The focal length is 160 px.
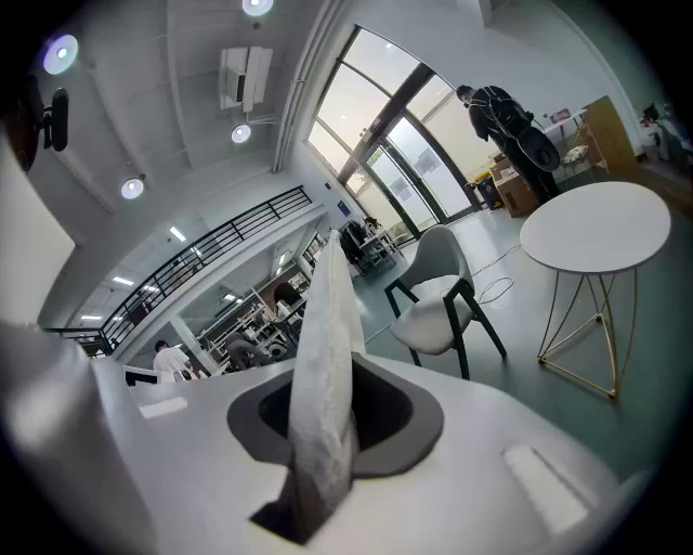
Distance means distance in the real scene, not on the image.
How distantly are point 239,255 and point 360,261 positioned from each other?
128.47 inches

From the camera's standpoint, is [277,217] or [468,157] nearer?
[468,157]

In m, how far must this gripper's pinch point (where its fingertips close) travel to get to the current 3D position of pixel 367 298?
2.88

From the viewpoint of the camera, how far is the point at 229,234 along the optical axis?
3947 millimetres

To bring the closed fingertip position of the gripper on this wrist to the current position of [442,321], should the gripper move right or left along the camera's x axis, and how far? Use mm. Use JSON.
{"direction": "right", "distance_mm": 449}

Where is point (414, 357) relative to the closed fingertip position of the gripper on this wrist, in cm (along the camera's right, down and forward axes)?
(49.4, 52.4, 89.4)

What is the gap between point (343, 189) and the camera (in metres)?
4.43

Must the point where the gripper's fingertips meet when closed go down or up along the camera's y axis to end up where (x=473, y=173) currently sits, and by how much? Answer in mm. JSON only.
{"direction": "up", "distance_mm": 1814}

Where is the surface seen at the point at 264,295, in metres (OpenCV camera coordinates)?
(-3.809, 1.081, 7.476)

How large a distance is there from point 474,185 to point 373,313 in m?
2.68

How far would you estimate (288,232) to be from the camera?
14.591 feet

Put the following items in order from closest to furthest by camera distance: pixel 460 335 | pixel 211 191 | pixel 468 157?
1. pixel 460 335
2. pixel 468 157
3. pixel 211 191

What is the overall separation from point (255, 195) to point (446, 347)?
573.3 cm

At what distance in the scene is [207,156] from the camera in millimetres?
3316

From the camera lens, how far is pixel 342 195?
4.37 metres

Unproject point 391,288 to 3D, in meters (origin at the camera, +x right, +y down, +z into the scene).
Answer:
(0.293, 0.095, 0.966)

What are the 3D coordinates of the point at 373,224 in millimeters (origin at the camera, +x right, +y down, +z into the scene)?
(764, -1234, 4054)

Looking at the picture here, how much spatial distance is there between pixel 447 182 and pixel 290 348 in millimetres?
4771

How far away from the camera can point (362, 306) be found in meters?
2.80

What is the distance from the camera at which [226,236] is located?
3.91 meters

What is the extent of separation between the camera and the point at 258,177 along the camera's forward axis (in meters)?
4.66

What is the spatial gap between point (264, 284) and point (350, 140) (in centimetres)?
683.2

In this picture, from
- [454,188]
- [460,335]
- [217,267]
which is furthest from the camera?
[217,267]

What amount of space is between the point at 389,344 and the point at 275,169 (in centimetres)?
613.5

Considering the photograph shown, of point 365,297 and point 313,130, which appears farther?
point 313,130

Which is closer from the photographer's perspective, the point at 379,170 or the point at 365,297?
the point at 365,297

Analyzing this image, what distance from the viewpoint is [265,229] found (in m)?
4.09
